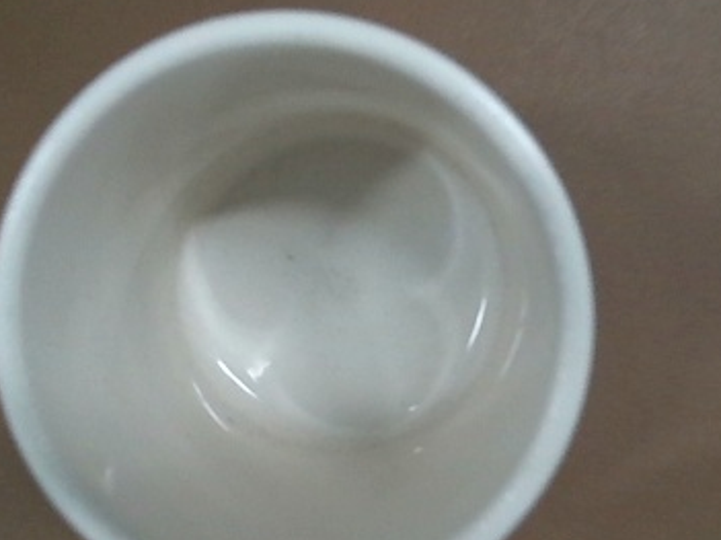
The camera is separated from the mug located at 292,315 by 19.8 centimeters.
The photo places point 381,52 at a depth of 19.5 centimeters.
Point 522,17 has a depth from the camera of 19.3 centimeters.
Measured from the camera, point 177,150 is 19.3 centimeters away.
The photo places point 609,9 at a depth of 19.1 centimeters.
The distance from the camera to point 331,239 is 19.6 centimeters.
